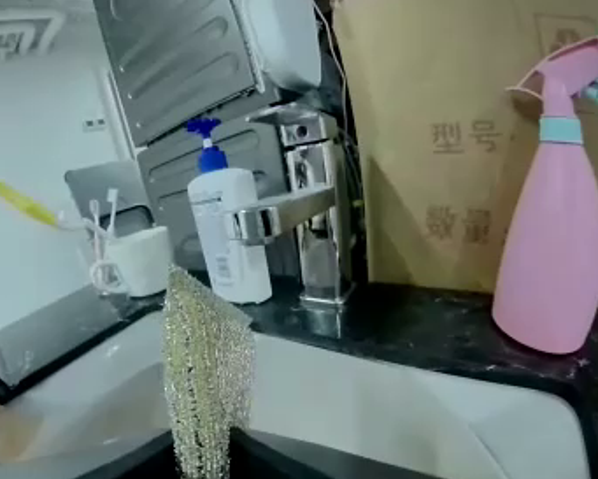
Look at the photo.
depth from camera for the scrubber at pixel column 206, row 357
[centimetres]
7.8 cm from the camera.
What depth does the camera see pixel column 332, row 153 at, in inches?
Its depth is about 9.4 in.
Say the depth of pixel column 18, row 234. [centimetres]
Estimated at 116.8 cm.
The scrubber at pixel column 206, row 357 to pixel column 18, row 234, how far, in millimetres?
Estimated: 2128 mm.
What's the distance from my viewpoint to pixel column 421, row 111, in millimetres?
I'd say 229 mm.
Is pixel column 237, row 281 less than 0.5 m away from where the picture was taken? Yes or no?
yes
